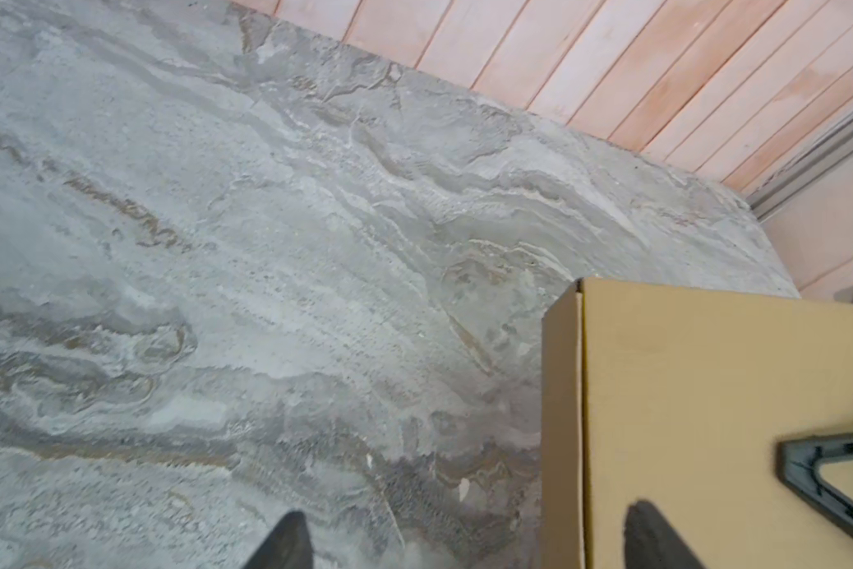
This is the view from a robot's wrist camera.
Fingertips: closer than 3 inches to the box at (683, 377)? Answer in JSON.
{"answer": false}

